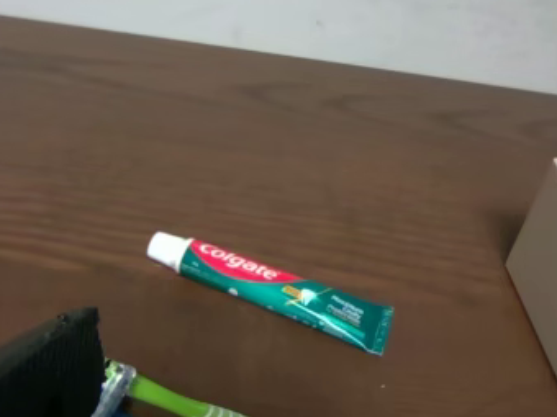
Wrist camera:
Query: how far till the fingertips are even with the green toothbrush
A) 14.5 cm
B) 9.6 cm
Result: B
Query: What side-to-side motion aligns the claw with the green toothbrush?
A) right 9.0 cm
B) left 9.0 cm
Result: B
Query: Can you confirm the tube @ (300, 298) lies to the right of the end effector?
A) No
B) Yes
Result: A
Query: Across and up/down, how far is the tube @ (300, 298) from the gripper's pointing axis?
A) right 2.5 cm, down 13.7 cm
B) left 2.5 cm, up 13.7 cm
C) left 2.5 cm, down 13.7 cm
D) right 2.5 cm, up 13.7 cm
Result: C
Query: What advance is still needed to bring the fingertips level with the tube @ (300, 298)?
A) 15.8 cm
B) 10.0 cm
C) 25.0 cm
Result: A
